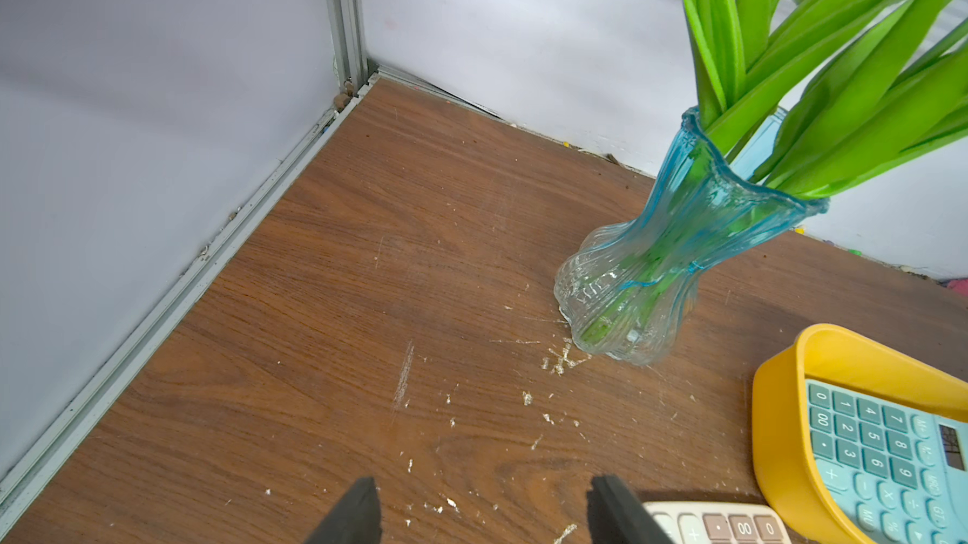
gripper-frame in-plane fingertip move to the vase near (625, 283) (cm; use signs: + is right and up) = 11, -3
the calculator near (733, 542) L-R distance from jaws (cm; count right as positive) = 18
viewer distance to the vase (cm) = 27
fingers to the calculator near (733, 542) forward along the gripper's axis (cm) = 9
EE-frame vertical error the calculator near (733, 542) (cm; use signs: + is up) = -18
